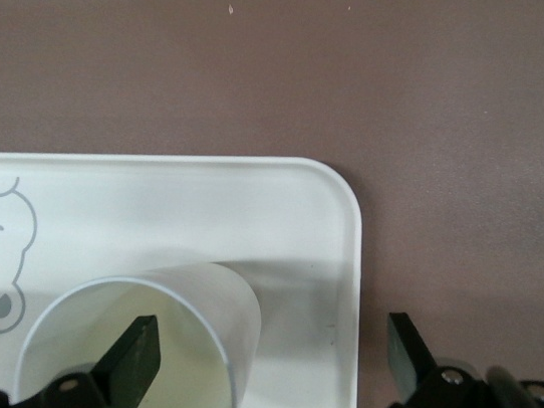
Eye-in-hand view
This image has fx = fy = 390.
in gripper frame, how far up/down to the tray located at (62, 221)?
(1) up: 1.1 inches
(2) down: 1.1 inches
(1) up: 1.1 inches
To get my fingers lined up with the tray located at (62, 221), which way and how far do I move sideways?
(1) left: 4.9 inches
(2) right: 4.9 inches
(1) left: 4.9 inches
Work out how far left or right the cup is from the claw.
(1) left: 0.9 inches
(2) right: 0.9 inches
(1) left: 0.9 inches
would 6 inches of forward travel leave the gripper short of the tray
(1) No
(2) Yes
(1) No
